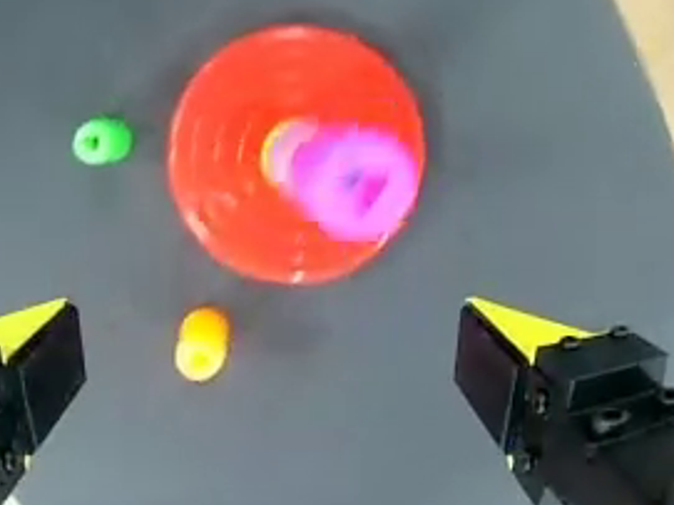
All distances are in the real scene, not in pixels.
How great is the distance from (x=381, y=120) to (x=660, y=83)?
124.9 centimetres

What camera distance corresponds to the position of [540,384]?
0.259ft

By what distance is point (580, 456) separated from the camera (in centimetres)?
6.6

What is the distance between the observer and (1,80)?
0.31 meters

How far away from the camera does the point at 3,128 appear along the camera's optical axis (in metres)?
0.32

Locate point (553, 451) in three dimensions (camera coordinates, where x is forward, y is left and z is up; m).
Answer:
(0.074, -0.034, -0.033)

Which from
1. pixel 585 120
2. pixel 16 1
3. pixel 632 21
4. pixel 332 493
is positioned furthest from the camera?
pixel 632 21

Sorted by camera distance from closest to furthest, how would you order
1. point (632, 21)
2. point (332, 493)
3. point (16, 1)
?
point (16, 1)
point (332, 493)
point (632, 21)

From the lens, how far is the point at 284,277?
34.2 cm

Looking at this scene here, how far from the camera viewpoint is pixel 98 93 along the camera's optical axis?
320mm

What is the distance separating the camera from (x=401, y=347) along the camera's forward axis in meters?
0.39

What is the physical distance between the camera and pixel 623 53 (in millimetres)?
370

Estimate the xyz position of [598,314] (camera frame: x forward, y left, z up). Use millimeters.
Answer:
(414, -223, -64)

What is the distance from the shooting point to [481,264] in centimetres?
38.8

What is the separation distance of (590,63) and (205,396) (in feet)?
1.29

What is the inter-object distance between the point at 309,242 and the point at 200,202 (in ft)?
0.24

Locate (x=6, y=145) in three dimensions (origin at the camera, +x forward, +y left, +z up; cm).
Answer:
(31.8, 23.6, 6.6)

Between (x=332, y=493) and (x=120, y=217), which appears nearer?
(x=120, y=217)

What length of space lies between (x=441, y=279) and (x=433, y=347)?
53mm

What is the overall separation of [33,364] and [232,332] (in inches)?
11.49

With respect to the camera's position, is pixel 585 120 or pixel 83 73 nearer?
pixel 83 73

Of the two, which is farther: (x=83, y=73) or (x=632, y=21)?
(x=632, y=21)

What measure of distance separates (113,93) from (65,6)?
0.07 m
